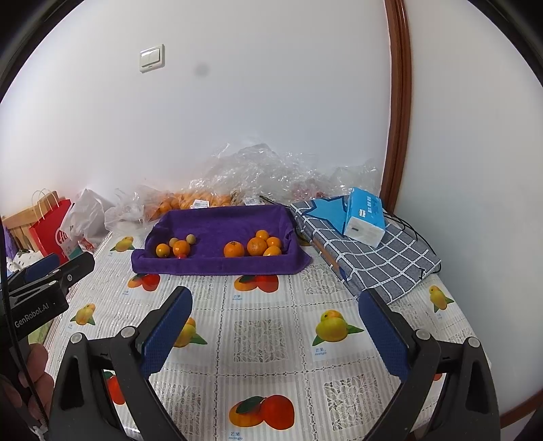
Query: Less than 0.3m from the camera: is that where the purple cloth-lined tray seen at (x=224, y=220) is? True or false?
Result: False.
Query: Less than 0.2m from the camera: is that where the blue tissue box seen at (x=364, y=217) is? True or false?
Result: False.
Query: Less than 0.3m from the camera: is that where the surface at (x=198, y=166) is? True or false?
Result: False.
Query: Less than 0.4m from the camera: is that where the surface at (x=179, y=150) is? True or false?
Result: False.
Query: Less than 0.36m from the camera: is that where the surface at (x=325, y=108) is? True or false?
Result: False.
